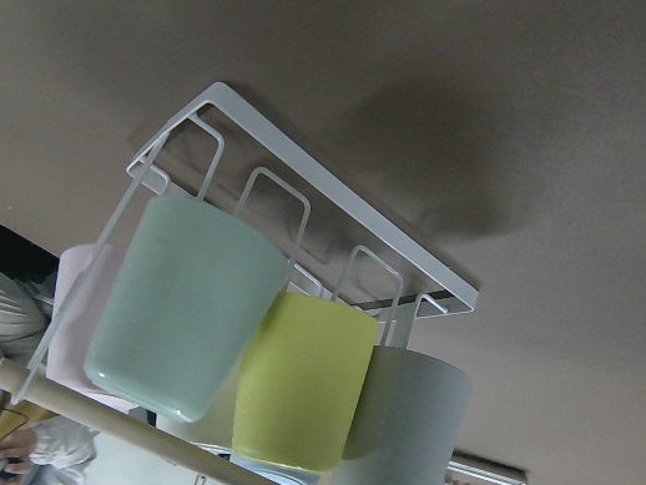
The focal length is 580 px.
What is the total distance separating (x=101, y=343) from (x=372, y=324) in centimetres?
13.8

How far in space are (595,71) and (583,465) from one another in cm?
57.6

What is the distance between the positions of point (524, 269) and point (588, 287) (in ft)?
0.125

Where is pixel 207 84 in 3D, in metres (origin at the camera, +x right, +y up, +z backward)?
(-0.062, 0.085, -0.312)

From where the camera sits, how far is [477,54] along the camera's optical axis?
239 millimetres

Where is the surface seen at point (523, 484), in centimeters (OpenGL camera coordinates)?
(26.9, -32.5, -77.5)

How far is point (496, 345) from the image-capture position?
469 mm

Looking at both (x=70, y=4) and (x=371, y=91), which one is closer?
(x=371, y=91)

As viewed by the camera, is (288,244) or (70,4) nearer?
(70,4)

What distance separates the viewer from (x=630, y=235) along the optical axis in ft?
0.984

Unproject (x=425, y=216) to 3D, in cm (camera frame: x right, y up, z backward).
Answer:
(6.1, 1.5, -34.7)

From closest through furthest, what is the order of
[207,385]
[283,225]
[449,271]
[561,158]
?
[207,385], [561,158], [449,271], [283,225]

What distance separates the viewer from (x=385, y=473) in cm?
30.2

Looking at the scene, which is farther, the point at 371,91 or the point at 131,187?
the point at 131,187

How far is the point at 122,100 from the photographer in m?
0.353

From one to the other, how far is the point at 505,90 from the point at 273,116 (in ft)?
0.406

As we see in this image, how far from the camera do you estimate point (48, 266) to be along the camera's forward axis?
0.696 meters

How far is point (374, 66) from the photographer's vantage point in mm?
263

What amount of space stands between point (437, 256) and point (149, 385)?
0.215 m

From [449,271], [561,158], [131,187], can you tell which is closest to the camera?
[561,158]

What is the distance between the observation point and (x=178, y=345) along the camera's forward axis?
0.778 ft

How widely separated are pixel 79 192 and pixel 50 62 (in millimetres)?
166

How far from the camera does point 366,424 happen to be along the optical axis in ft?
1.029
